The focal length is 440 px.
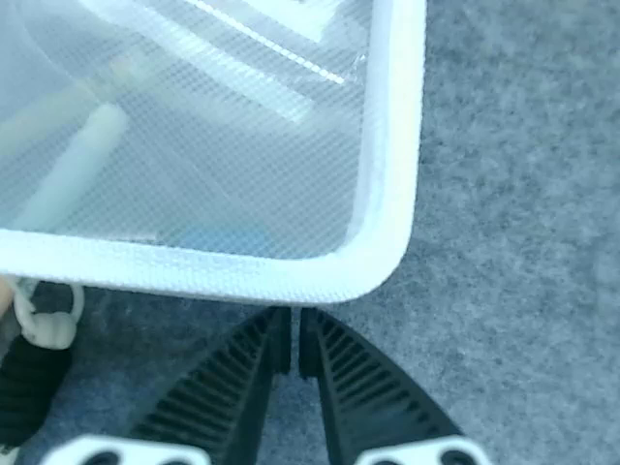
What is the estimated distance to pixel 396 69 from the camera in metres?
0.11

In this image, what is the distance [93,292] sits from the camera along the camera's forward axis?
13.8 cm

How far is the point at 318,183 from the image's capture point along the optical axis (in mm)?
133

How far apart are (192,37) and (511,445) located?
158 mm

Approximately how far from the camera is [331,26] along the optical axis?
5.62 inches

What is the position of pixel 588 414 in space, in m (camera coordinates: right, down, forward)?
(0.075, 0.051, 0.123)

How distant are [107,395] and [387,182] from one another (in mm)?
106

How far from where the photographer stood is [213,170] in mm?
133

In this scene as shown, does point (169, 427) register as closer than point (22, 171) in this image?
Yes

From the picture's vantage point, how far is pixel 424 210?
0.13 metres

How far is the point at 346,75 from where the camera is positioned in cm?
14.0

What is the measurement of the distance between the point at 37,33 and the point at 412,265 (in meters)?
0.15

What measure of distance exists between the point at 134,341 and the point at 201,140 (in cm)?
6.5

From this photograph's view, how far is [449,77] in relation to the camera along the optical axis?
140mm

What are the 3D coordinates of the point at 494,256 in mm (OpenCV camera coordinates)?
(52, 7, 131)

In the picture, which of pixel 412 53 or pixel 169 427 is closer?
pixel 169 427

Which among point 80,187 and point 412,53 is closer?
point 412,53

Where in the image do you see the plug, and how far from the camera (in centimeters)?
[30,377], 12.3 centimeters
